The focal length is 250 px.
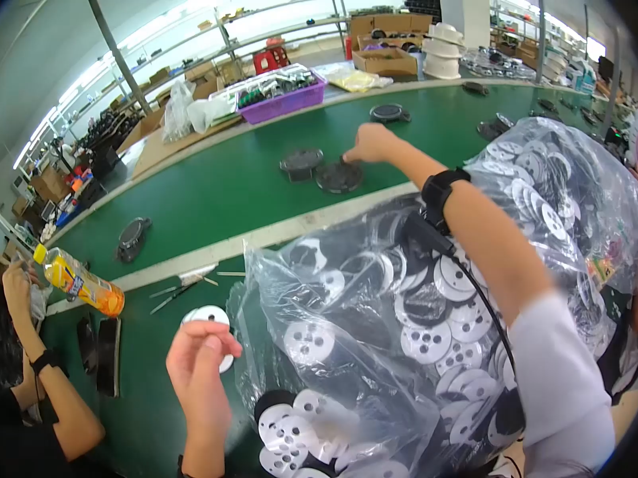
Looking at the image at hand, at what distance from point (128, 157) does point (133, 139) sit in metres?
0.813

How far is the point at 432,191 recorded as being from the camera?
24.7 centimetres

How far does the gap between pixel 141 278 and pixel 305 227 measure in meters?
0.339

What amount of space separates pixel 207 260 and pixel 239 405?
24.1cm

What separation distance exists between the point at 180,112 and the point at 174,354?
0.839 meters

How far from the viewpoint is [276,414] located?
0.226 metres

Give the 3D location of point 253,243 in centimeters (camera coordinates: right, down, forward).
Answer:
(-10.6, 0.7, 38.7)

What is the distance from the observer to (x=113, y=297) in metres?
0.333

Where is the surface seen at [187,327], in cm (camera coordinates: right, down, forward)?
(-11.6, 8.0, 18.7)

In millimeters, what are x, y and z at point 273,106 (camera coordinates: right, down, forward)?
(-121, -366, 599)

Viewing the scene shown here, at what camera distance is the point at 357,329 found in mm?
238

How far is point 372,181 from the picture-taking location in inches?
19.16

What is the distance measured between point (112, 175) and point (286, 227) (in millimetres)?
995

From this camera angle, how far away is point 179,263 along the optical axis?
0.392 m

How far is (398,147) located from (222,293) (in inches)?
13.01

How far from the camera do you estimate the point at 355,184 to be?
1.443 ft

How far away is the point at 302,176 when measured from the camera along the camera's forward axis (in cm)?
45.7

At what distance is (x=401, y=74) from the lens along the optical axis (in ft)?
2.289
